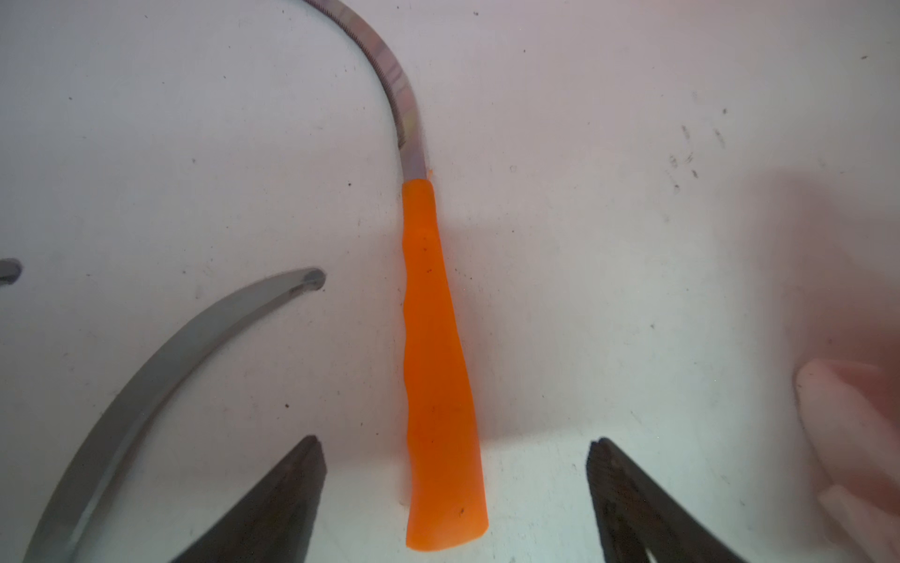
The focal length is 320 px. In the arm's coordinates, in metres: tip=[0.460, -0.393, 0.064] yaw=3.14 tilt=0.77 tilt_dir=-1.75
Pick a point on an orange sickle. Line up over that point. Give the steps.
Orange sickle: pixel (438, 366)
Going straight down, the gripper lands at: (440, 437)
Gap right in the image ≈ -0.001 m
Gap up in the image ≈ 0.025 m
Image right, in the arm's axes = (cos(yaw), sin(yaw)) = (cos(3.14), sin(3.14)) = (-1.000, 0.002)
Image up, in the arm's axes = (-sin(yaw), cos(yaw)) = (-0.002, -1.000)
Move = gap right × image right + gap up × image up = -0.001 × (-1.000, 0.002) + 0.025 × (-0.002, -1.000) = (0.001, -0.025) m
Target = tip + move = (0.460, -0.393) + (0.001, -0.025) = (0.461, -0.418) m
Distance to move = √(0.001² + (-0.025)²) = 0.025 m
Lined up to begin with (within 0.02 m)? 0.025 ≥ 0.02, so no
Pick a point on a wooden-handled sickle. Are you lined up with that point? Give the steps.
Wooden-handled sickle: pixel (171, 366)
Going straight down, the gripper lands at: (440, 437)
Gap right in the image ≈ -0.110 m
Gap up in the image ≈ 0.026 m
Image right, in the arm's axes = (cos(yaw), sin(yaw)) = (cos(3.14), sin(3.14)) = (-1.000, 0.002)
Image up, in the arm's axes = (-sin(yaw), cos(yaw)) = (-0.002, -1.000)
Move = gap right × image right + gap up × image up = -0.110 × (-1.000, 0.002) + 0.026 × (-0.002, -1.000) = (0.110, -0.026) m
Target = tip + move = (0.460, -0.393) + (0.110, -0.026) = (0.570, -0.419) m
Distance to move = √(0.110² + (-0.026)²) = 0.113 m
Lined up (within 0.02 m)? 0.113 ≥ 0.02, so no
